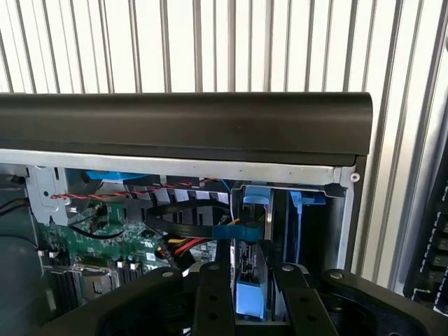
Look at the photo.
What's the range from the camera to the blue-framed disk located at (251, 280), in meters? 0.202 m
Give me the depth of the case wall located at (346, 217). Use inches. 6.1 in
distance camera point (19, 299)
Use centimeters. 40.1 cm
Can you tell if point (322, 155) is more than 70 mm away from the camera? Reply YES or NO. YES
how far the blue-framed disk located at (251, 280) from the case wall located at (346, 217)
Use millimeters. 87 mm
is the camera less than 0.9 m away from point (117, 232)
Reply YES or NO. YES
